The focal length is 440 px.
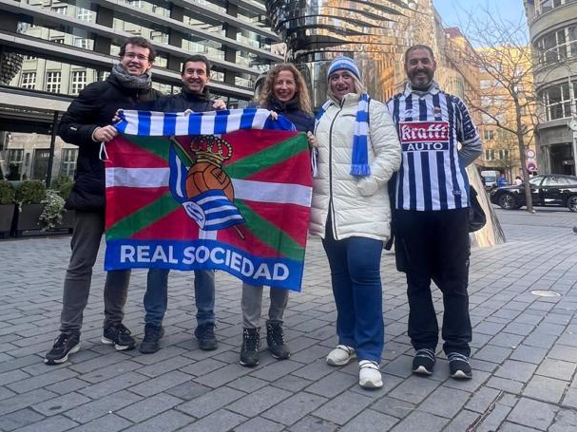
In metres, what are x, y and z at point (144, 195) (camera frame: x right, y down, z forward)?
(-1.20, -0.17, 3.65)

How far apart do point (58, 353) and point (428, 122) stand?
320 centimetres

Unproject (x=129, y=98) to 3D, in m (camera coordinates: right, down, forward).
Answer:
(-1.30, -0.97, 3.61)

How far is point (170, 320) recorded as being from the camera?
14.5 ft

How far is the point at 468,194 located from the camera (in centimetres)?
315

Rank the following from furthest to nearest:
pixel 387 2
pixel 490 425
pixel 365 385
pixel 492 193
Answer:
1. pixel 492 193
2. pixel 387 2
3. pixel 365 385
4. pixel 490 425

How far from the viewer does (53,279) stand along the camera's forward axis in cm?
640

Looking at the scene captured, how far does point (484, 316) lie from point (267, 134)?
289 cm

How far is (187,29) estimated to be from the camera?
91.4 feet

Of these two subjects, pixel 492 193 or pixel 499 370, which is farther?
pixel 492 193

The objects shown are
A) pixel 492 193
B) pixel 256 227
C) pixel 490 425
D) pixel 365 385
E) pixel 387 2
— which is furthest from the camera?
pixel 492 193

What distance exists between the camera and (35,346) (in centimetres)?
367

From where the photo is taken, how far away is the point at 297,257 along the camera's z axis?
3317 mm

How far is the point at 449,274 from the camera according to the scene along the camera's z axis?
315 centimetres

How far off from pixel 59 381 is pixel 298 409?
166 centimetres

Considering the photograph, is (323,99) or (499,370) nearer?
(499,370)

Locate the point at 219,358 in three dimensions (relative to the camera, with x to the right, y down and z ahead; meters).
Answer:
(-0.54, 1.11, 3.41)

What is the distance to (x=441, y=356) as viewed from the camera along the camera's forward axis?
11.2ft

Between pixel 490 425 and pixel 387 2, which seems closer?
pixel 490 425

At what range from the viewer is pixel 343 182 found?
3138mm

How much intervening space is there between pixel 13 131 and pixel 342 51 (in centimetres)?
1335

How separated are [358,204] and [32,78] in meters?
20.1

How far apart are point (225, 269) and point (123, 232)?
0.91 metres
